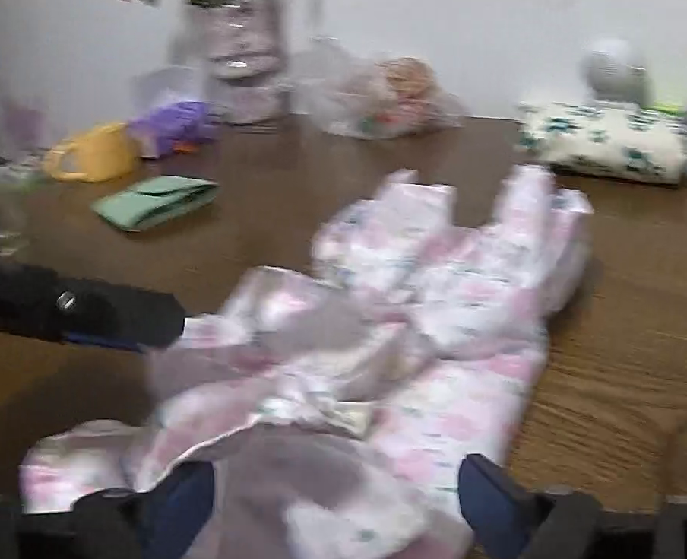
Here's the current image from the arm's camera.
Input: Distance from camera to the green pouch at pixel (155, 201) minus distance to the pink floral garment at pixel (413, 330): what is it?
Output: About 0.310 metres.
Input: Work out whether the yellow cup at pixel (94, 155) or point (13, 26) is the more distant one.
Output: point (13, 26)
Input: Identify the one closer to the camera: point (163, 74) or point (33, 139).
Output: Closer: point (163, 74)
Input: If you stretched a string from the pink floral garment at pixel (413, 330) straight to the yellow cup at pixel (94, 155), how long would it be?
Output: It comes to 0.735 metres.
